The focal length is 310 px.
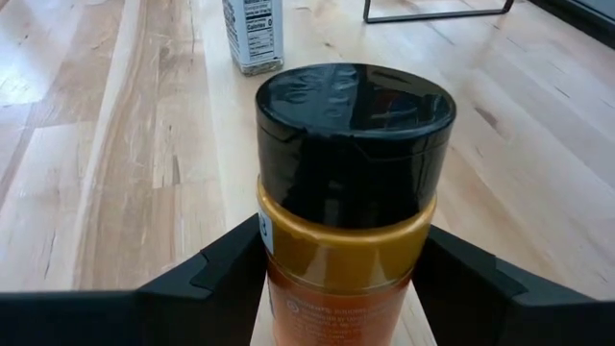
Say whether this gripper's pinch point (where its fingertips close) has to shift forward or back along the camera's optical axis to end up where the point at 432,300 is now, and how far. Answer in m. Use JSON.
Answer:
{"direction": "back", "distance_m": 0.023}

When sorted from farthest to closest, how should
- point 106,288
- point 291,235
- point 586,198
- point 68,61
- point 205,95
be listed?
point 68,61 > point 205,95 > point 586,198 > point 106,288 > point 291,235

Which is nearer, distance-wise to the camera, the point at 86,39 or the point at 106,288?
the point at 106,288

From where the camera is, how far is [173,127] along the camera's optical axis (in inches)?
9.59

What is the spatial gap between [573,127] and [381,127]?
0.966 ft

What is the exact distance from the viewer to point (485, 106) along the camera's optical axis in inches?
10.85

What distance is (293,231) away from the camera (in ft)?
0.226

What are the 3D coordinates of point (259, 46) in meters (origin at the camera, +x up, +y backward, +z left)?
(0.113, -0.272, 0.043)

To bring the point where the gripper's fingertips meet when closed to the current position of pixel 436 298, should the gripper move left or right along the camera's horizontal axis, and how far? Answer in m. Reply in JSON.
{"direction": "right", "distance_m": 0.024}

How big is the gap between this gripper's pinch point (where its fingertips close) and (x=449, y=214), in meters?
0.122

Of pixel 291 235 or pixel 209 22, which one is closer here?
pixel 291 235

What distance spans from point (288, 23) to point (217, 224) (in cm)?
27.3

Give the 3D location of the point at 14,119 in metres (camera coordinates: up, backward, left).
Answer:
(0.044, -0.242, 0.230)

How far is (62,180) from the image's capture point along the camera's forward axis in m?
0.207

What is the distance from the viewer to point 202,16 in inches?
14.49

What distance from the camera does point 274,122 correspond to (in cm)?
6.1

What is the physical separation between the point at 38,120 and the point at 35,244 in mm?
120

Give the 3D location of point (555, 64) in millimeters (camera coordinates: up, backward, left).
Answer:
(117, -327, -262)

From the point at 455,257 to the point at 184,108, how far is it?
24.4 centimetres

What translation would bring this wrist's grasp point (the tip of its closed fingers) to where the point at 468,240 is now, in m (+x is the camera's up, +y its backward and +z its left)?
(-0.021, -0.080, -0.087)

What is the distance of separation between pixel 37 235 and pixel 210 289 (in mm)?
186

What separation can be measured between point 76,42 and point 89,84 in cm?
8.3

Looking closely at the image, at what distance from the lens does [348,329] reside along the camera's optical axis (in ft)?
0.266

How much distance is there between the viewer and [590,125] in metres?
0.265

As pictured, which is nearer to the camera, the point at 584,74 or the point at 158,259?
the point at 158,259

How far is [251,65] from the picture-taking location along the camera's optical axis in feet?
0.927

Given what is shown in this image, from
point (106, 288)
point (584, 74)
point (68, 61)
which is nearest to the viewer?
point (106, 288)
